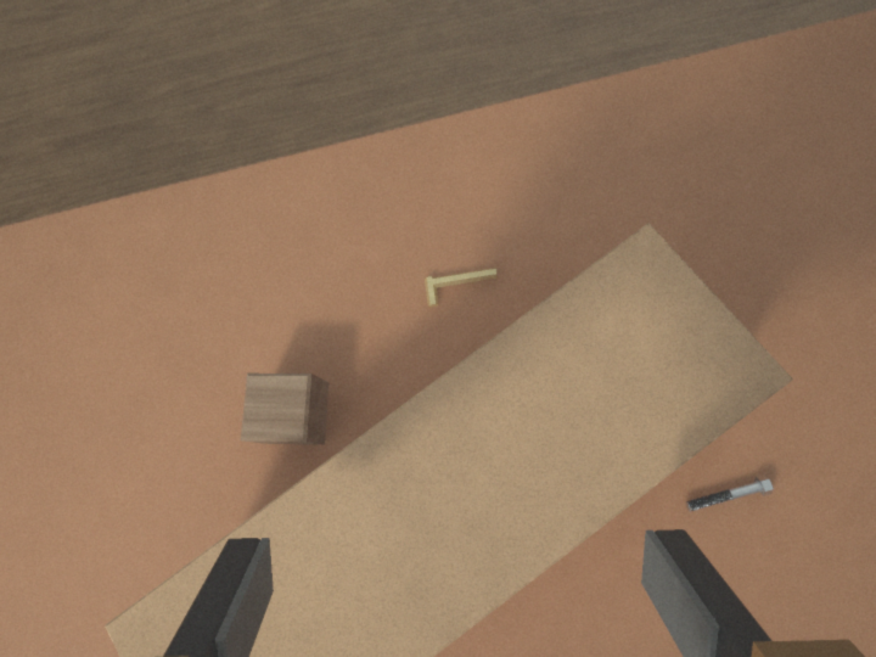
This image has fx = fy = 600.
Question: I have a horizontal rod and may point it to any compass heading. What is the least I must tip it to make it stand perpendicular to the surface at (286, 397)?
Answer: about 90°

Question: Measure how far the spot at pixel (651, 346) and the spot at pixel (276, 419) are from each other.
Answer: about 6 inches

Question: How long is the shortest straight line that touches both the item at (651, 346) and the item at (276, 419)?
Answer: about 1 inch

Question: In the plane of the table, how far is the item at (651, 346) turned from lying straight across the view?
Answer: about 36°

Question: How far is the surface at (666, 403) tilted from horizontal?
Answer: about 0°

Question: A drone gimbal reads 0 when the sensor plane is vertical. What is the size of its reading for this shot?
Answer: about 75°

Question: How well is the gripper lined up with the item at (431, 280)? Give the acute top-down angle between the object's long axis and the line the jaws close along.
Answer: about 7°

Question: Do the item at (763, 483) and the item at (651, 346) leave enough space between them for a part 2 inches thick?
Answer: no

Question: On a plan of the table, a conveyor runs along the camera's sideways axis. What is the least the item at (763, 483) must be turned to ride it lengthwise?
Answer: about 16°

